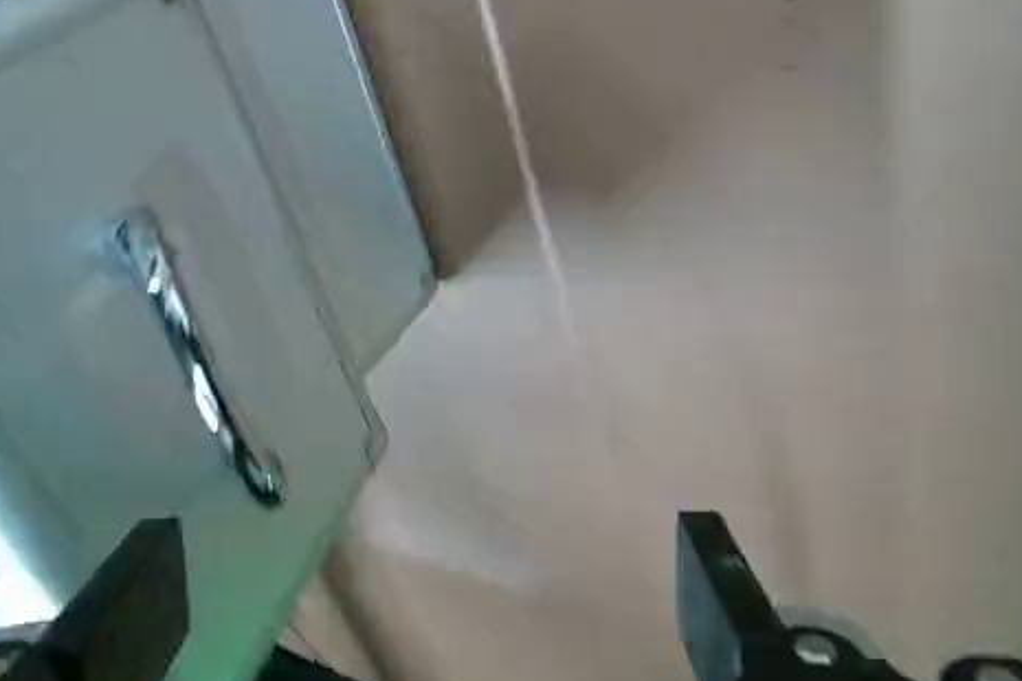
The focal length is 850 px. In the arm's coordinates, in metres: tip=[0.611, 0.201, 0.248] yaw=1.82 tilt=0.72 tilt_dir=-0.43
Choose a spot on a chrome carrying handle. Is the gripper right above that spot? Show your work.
Chrome carrying handle: pixel (141, 251)
Where the gripper would land: (771, 21)
Error right in the image ≈ -0.156 m
Error up in the image ≈ -0.042 m
Image right, in the arm's axes = (cos(yaw), sin(yaw)) = (cos(1.82), sin(1.82)) = (-0.247, 0.969)
Image up, in the arm's axes = (-sin(yaw), cos(yaw)) = (-0.969, -0.247)
Move = error right × image right + error up × image up = -0.156 × (-0.247, 0.969) + (-0.042) × (-0.969, -0.247) = (0.079, -0.141) m
Target = tip + move = (0.611, 0.201) + (0.079, -0.141) = (0.690, 0.060) m
Distance to move = √(0.079² + (-0.141)²) = 0.162 m
Lined up (within 0.02 m)? 0.162 ≥ 0.02, so no
